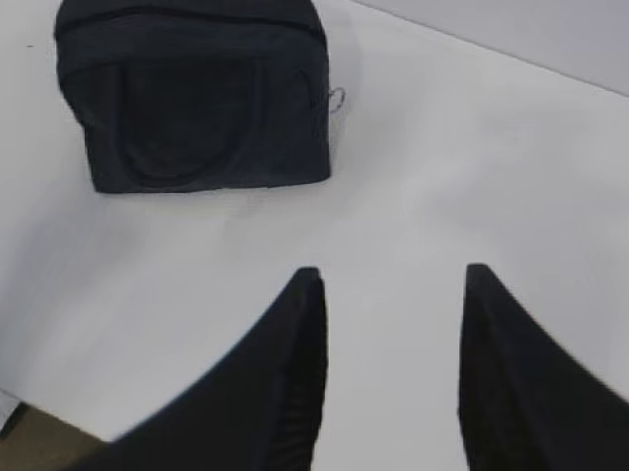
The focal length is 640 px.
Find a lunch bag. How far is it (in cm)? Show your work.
Location: (192, 76)
Opposite edges: (59, 82), (328, 70)
Span in pixels = sqrt((328 - 59)^2 + (82 - 70)^2) = 269 px
Physical span ≈ 22.7 cm
Distance from the camera = focal length * physical span / span in pixels = 640 * 22.7 / 269 = 54.0 cm
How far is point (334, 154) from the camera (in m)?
0.72
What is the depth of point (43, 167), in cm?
67.8
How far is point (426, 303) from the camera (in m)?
0.62
